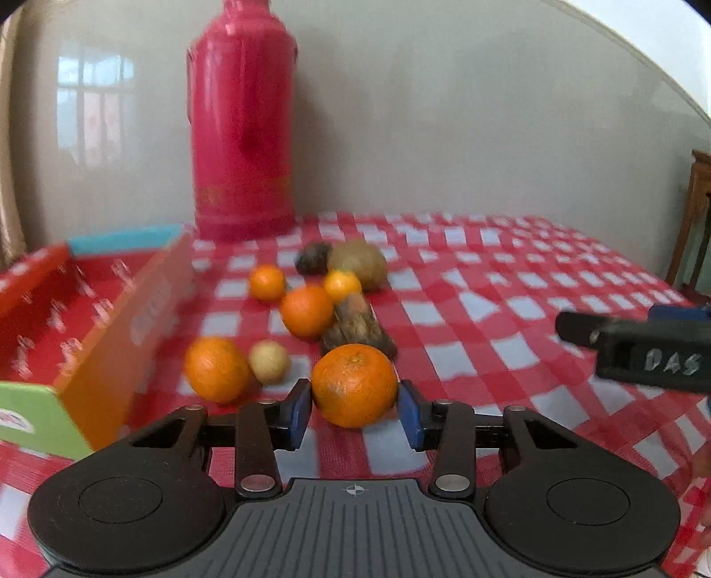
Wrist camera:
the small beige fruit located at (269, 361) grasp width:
0.9 inches.
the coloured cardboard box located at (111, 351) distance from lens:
5.9 inches.
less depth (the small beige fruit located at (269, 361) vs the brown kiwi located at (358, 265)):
The small beige fruit.
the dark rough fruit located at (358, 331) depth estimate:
8.1 inches.
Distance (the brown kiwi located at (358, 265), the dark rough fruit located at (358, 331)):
3.8 inches.
